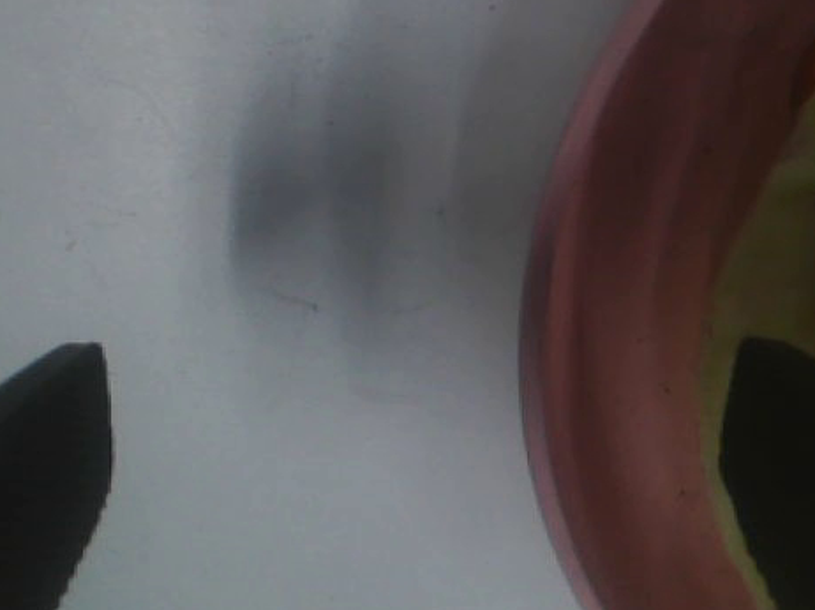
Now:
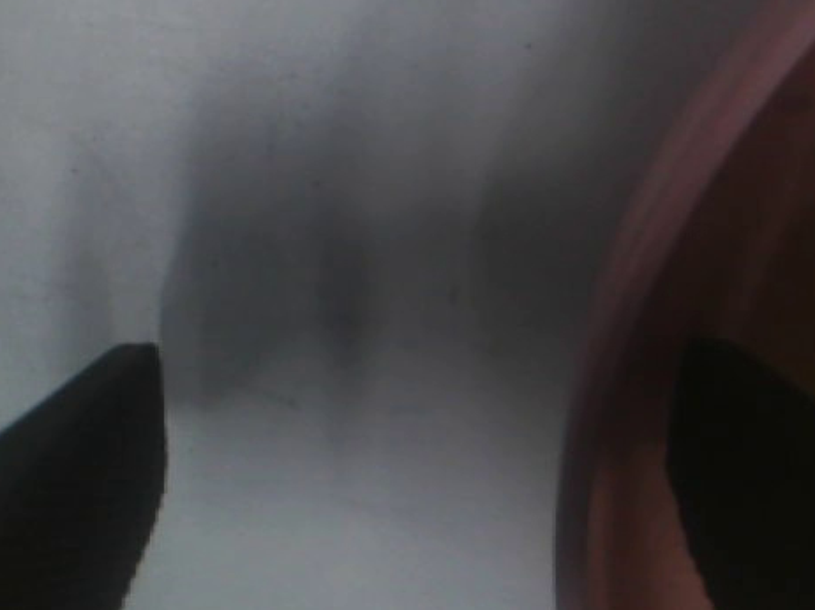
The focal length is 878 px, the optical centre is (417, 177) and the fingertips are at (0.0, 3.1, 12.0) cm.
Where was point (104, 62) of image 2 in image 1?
[164, 31]
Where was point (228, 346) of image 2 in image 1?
[261, 260]
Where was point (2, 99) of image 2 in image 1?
[84, 63]
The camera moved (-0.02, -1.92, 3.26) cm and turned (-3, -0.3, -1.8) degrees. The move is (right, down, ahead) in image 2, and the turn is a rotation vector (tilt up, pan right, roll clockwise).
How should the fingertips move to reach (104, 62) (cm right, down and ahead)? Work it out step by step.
Same point in image 1: (164, 31)
Lens distortion: small
Corrected for the turn = (164, 31) rotated by (3, 0.3, 1.8) degrees = (172, -24)
Parallax in y = -24 - 62 = -86 px
Pixels from centre = -24 - 177 = -201 px
Depth = (focal length · move down - pixels from centre · move ahead) / parallax = (878 · (-1.92) - (-201) · 3.26) / (-86) = (-1685.76 - (-655.26)) / (-86) = -1030.5 / (-86) = 12.0 cm
Right of the camera = (x - centre x) · depth / focal length = (104 - 417) · 12.0 / 878 = -4.3 cm
Down from the camera = (y - centre y) · depth / focal length = (62 - 177) · 12.0 / 878 = -1.6 cm
Offset = (right, down, depth) - fingertips = (-4.3, -1.6, 12.0) - (0.0, 3.1, 12.0) = (-4.3, -4.7, 0.0) cm
Would closing now pinch that exact spot? no
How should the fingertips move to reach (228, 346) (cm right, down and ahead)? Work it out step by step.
Same point in image 1: (261, 260)
Lens distortion: small
Corrected for the turn = (261, 260) rotated by (3, 0.3, 1.8) degrees = (264, 209)
Parallax in y = 209 - 346 = -137 px
Pixels from centre = 209 - 177 = 32 px
Depth = (focal length · move down - pixels from centre · move ahead) / parallax = (878 · (-1.92) - 32 · 3.26) / (-137) = (-1685.76 - 104.32) / (-137) = -1790.08 / (-137) = 13.1 cm
Right of the camera = (x - centre x) · depth / focal length = (228 - 417) · 13.1 / 878 = -2.8 cm
Down from the camera = (y - centre y) · depth / focal length = (346 - 177) · 13.1 / 878 = 2.5 cm
Offset = (right, down, depth) - fingertips = (-2.8, 2.5, 13.1) - (0.0, 3.1, 12.0) = (-2.8, -0.6, 1.1) cm
Would closing now pinch that exact spot? maybe
